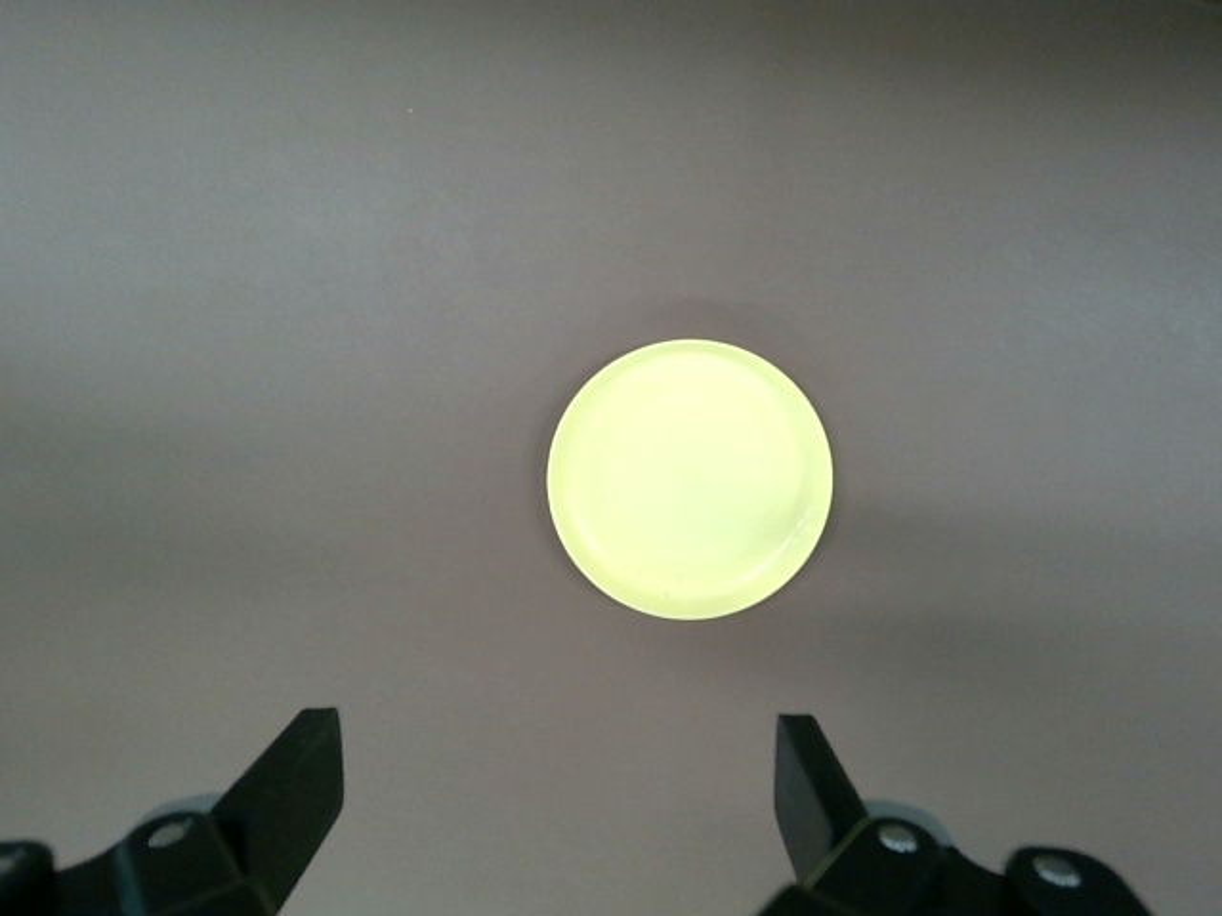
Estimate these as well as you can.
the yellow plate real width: 0.185 m.
